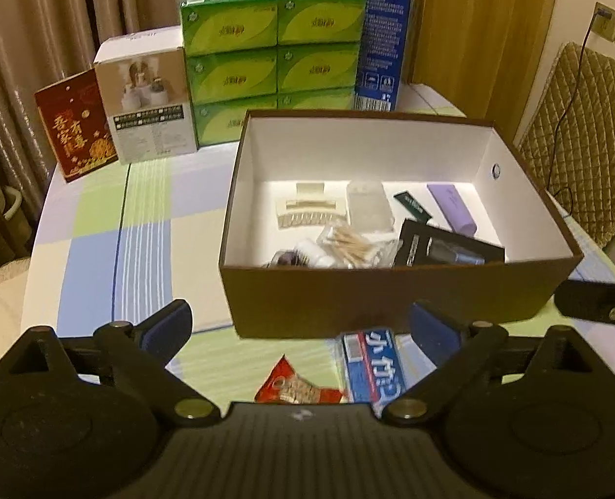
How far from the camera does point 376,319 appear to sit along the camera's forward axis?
1.092ft

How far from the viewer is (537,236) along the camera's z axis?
14.08 inches

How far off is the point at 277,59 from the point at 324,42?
75 millimetres

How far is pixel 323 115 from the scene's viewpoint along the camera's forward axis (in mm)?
431

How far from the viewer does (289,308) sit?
1.019 ft

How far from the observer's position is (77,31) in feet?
3.171

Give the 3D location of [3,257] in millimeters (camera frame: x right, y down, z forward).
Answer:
(-1137, 60, 1016)

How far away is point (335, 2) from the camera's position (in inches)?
16.67

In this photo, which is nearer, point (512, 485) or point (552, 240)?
point (512, 485)

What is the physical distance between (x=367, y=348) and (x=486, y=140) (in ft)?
1.116

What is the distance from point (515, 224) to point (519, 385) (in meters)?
0.409

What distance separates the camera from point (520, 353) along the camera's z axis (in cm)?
7.9

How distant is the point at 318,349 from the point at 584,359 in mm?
299

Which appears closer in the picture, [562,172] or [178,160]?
[178,160]

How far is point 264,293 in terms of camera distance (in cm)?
29.1

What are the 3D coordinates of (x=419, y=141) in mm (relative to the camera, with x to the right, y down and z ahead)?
(152, -143, 462)

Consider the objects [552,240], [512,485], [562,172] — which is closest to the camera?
[512,485]

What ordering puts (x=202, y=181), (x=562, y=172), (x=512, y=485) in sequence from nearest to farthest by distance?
(x=512, y=485), (x=202, y=181), (x=562, y=172)

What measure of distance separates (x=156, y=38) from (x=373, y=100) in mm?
374

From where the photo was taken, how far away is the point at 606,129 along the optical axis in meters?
0.650

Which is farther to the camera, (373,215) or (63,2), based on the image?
(63,2)

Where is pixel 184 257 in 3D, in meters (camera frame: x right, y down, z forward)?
(-0.146, 0.011, 0.419)

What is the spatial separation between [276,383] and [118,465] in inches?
10.66
